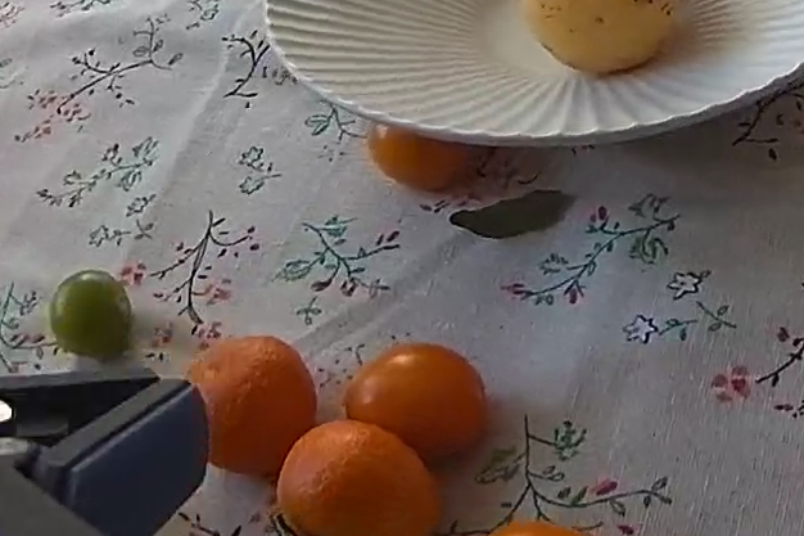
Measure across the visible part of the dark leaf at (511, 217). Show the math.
Physical size ≈ 3.4 cm
Opposite edges: (467, 231), (573, 200)
Size in pixels = √((573 − 467)² + (231 − 200)²) = 110 px
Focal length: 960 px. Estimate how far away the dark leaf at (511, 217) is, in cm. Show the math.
Distance from the camera = focal length × physical size ÷ size in pixels = 960 × 3.4 ÷ 110 = 29.7 cm
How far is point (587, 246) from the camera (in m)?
0.281
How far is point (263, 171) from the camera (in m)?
0.336
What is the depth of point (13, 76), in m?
0.412
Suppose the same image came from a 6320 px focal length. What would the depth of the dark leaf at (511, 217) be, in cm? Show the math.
Distance from the camera = focal length × physical size ÷ size in pixels = 6320 × 3.4 ÷ 110 = 195.3 cm
